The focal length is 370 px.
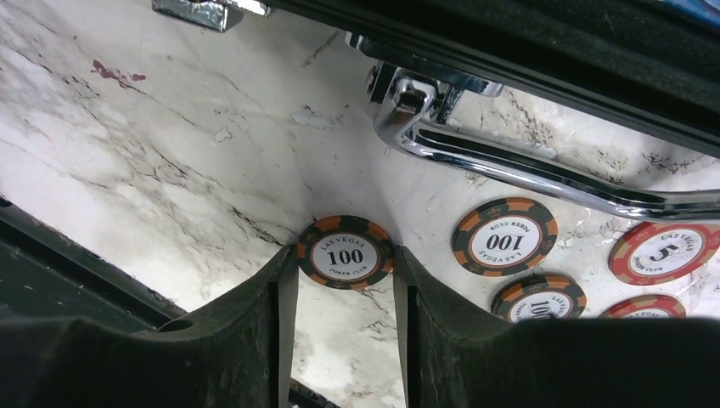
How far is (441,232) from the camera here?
145mm

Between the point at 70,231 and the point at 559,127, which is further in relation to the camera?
the point at 70,231

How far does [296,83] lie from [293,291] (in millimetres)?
64

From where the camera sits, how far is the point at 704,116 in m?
0.073

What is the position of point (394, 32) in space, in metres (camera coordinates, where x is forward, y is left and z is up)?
(0.066, -0.006, 0.031)

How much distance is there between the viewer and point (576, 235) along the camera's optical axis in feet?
0.479

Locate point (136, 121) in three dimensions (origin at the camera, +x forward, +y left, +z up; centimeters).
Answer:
(11.6, 7.2, 2.7)

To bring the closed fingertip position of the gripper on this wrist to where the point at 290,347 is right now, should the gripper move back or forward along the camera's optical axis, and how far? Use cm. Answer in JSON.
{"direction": "back", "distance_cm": 2.7}

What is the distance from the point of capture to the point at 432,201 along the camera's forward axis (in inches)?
5.32

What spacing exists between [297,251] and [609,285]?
0.139 meters

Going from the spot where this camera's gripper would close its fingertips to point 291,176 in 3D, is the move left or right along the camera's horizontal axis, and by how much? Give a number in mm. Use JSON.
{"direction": "left", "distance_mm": 19}

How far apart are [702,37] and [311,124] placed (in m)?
0.094

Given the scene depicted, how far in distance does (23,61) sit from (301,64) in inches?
3.16

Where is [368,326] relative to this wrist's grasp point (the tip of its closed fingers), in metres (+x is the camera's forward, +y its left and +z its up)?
(0.035, -0.009, -0.041)

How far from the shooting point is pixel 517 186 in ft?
0.430

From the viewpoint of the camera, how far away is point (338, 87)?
4.30 inches

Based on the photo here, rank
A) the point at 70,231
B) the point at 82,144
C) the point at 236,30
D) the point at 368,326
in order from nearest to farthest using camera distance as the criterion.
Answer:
the point at 236,30
the point at 82,144
the point at 70,231
the point at 368,326

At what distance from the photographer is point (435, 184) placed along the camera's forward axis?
13.1cm

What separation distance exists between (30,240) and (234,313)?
13.1cm

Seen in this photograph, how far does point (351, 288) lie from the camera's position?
0.159m

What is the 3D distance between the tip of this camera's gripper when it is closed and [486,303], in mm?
73

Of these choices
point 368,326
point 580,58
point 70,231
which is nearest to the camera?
point 580,58

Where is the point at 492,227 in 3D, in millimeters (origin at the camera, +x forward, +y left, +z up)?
(141, -50, -8)

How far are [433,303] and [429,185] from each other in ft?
0.180

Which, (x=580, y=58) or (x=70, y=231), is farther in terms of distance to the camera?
(x=70, y=231)

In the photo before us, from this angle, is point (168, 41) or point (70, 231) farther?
point (70, 231)

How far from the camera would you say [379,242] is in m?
0.144
